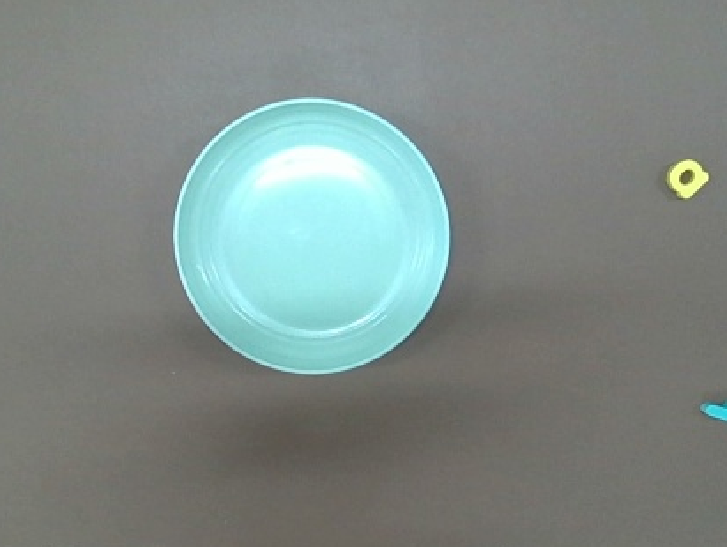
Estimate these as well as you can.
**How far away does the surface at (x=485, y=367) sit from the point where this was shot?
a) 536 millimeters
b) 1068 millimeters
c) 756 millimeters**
a) 536 millimeters

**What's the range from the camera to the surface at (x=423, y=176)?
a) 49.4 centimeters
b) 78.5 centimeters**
a) 49.4 centimeters

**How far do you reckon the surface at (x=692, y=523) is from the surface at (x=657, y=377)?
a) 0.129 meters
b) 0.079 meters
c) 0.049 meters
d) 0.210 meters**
a) 0.129 meters

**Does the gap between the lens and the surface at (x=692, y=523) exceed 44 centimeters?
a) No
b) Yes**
b) Yes

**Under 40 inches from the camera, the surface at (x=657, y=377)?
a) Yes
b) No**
a) Yes

